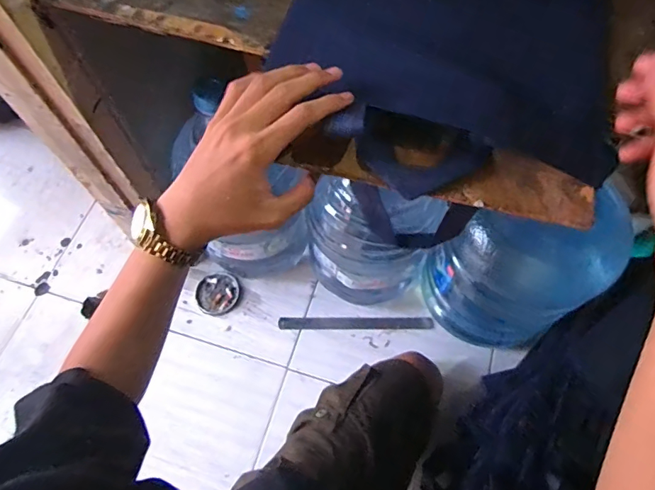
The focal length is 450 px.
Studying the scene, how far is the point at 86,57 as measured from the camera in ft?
1.80

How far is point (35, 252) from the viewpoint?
106.8cm

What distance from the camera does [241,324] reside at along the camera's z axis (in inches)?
38.07

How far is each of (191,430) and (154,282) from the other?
0.60 m

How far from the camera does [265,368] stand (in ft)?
3.04

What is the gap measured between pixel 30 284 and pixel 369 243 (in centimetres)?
82.1

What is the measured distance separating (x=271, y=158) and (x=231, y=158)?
0.03m

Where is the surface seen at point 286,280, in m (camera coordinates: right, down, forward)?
(-0.094, 0.079, 1.009)

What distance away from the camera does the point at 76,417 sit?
0.33 meters

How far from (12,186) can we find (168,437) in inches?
32.76

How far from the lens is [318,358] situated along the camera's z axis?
93.4cm

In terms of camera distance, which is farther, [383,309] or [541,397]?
[383,309]

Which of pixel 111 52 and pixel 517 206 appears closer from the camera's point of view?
pixel 517 206

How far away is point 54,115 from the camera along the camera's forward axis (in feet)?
1.95

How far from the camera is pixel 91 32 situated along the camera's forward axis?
0.53 meters

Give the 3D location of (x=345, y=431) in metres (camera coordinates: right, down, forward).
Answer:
(0.027, 0.277, 0.662)

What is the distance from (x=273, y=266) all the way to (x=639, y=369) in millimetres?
716

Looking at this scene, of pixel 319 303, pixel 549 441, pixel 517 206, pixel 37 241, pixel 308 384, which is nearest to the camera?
pixel 517 206

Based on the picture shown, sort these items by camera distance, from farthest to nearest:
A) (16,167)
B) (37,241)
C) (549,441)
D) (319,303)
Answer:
(16,167)
(37,241)
(319,303)
(549,441)

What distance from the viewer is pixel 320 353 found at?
3.078ft

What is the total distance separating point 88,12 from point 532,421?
0.71 metres

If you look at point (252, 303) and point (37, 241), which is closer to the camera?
point (252, 303)

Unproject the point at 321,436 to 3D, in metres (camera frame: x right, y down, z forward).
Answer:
(-0.009, 0.283, 0.657)
